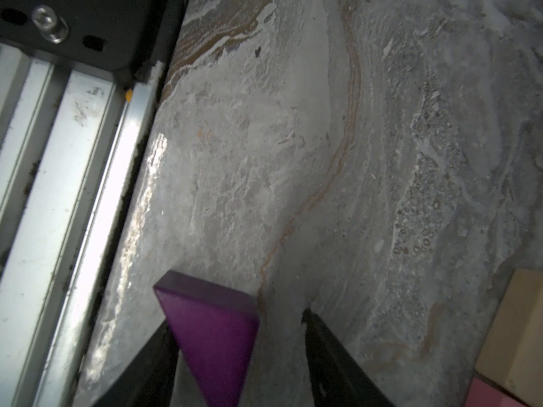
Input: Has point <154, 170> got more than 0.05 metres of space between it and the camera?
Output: yes
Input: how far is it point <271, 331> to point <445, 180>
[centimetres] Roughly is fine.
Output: around 12 centimetres
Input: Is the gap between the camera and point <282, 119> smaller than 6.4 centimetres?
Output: no
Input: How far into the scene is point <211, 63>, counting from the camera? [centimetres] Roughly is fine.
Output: around 11 centimetres
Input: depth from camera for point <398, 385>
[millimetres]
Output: around 127 millimetres
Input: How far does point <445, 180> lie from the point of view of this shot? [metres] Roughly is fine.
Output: around 0.14 metres
